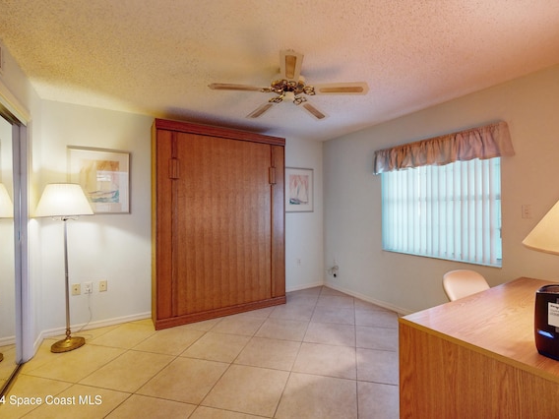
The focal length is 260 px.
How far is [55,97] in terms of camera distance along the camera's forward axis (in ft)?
8.88

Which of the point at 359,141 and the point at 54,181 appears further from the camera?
the point at 359,141

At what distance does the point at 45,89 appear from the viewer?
2.53 metres

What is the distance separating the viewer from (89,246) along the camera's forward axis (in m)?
2.89

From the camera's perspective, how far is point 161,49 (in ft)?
6.18

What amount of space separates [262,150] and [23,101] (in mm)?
2270

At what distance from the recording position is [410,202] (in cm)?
315

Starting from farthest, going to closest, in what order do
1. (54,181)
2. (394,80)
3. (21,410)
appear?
(54,181)
(394,80)
(21,410)

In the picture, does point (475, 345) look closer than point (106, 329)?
Yes

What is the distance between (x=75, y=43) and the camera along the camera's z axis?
1.82 metres

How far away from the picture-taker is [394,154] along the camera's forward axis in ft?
10.3

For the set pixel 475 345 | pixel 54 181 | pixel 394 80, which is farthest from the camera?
pixel 54 181

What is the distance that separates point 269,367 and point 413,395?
125cm

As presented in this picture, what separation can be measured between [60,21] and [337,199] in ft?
11.5

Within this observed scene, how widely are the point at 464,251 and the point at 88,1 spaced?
3.49 m

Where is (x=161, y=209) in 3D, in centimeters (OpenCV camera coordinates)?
(-127, -1, 288)

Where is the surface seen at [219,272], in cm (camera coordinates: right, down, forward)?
(-72, 77, 320)

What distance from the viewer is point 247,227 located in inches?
133

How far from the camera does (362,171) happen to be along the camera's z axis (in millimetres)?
3697

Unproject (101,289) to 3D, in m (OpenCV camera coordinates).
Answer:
(-1.96, 0.88, 2.95)

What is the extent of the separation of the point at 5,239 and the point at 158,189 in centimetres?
123

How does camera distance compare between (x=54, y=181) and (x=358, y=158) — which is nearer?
(x=54, y=181)

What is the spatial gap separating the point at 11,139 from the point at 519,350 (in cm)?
343
